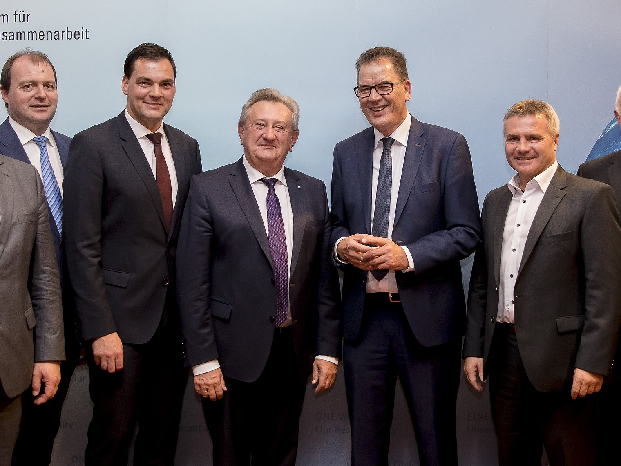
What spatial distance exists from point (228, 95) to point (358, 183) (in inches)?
38.1

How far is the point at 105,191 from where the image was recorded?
2680 millimetres

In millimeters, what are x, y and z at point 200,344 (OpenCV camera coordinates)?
(-451, 467, 2571)

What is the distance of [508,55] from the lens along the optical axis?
3.21 metres

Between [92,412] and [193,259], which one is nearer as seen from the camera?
[193,259]

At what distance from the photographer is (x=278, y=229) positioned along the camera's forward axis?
8.80 ft

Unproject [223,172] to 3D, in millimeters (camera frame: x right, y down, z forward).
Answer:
(-370, -256, 2720)

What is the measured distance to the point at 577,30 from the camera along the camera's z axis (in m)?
3.20

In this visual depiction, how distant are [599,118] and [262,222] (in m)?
1.90

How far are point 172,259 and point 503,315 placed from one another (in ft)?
4.72

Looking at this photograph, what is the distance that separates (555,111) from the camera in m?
2.91

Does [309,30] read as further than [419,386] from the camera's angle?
Yes

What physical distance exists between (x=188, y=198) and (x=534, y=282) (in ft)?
4.84

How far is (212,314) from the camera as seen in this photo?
2.62m

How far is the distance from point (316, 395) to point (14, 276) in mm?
1307

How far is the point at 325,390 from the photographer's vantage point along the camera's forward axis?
269cm

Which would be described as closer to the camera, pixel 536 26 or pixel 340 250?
pixel 340 250

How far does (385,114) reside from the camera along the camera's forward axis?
2.75m

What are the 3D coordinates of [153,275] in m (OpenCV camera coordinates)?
(-0.66, 0.19, 2.66)

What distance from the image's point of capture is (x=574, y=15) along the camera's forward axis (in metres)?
3.20

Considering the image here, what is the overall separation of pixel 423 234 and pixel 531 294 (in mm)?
541
